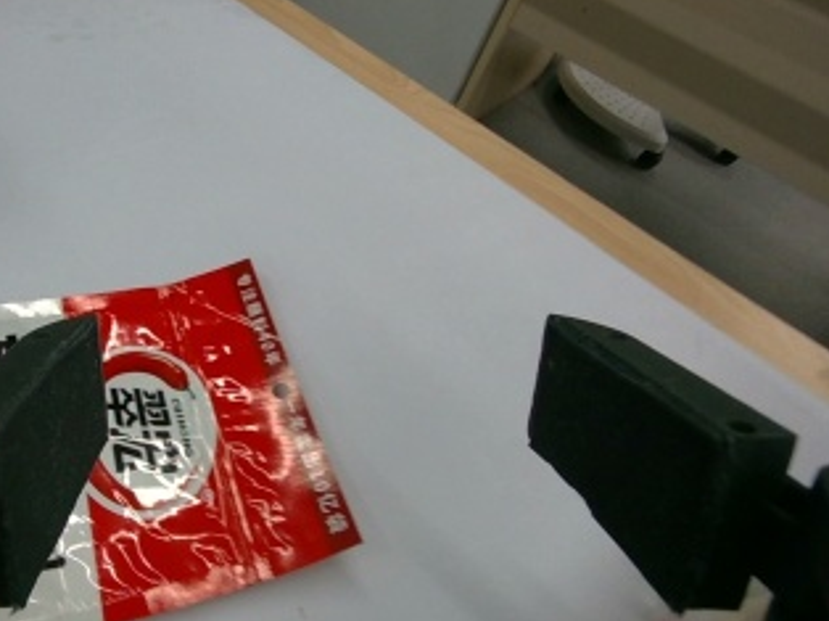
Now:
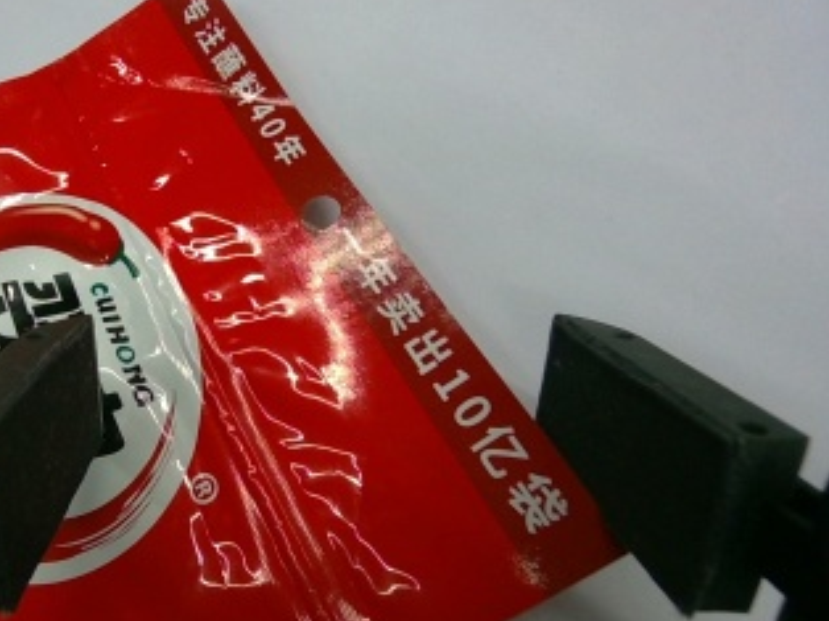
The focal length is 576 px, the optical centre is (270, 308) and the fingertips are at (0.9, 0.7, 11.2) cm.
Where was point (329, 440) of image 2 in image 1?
[264, 487]
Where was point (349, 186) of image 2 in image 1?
[295, 381]
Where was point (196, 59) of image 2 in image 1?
[239, 304]
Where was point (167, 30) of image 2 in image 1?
[229, 286]
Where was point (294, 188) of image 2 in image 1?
[270, 376]
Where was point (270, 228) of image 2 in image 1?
[257, 392]
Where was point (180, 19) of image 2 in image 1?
[235, 283]
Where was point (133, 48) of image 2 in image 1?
[210, 289]
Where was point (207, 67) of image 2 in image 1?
[243, 309]
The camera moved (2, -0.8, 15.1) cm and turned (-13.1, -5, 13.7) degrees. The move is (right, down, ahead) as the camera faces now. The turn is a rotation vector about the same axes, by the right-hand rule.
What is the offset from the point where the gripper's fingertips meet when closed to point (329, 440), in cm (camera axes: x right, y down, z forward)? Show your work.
Same point in image 1: (264, 487)
Lens distortion: small
Corrected for the turn = (264, 487) rotated by (13.1, 5, -13.7) degrees = (339, 342)
Disparity in y = 342 - 440 = -98 px
Pixels from centre = 342 - 308 = 34 px
Depth = (focal length · move down - pixels from centre · move ahead) / disparity = (576 · (-0.8) - 34 · 15.1) / (-98) = (-460.8 - 513.4) / (-98) = -974.2 / (-98) = 9.9 cm
Right of the camera = (x - centre x) · depth / focal length = (329 - 270) · 9.9 / 576 = 1.0 cm
Down from the camera = (y - centre y) · depth / focal length = (440 - 308) · 9.9 / 576 = 2.3 cm
Offset = (right, down, depth) - fingertips = (1.0, 2.3, 9.9) - (0.9, 0.7, 11.2) = (0.1, 1.6, -1.3) cm
Between the fingers? maybe
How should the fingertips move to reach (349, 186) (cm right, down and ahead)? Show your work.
Same point in image 1: (295, 381)
Lens distortion: small
Corrected for the turn = (295, 381) rotated by (13.1, 5, -13.7) degrees = (346, 236)
Disparity in y = 236 - 186 = 50 px
Pixels from centre = 236 - 308 = -72 px
Depth = (focal length · move down - pixels from centre · move ahead) / disparity = (576 · (-0.8) - (-72) · 15.1) / 50 = (-460.8 - (-1087.2)) / 50 = 626.4 / 50 = 12.5 cm
Right of the camera = (x - centre x) · depth / focal length = (349 - 270) · 12.5 / 576 = 1.7 cm
Down from the camera = (y - centre y) · depth / focal length = (186 - 308) · 12.5 / 576 = -2.6 cm
Offset = (right, down, depth) - fingertips = (1.7, -2.6, 12.5) - (0.9, 0.7, 11.2) = (0.8, -3.3, 1.3) cm
Between the fingers? no
